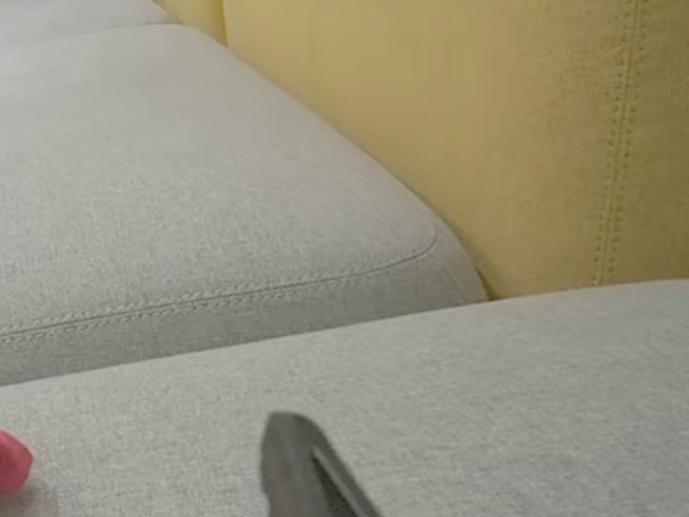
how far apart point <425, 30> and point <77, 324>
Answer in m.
0.346 metres
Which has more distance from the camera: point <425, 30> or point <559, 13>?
point <425, 30>
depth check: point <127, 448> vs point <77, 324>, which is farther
point <77, 324>
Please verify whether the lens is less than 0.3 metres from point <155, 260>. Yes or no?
no
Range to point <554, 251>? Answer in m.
0.582 metres
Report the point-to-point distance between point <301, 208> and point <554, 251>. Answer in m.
0.154 metres
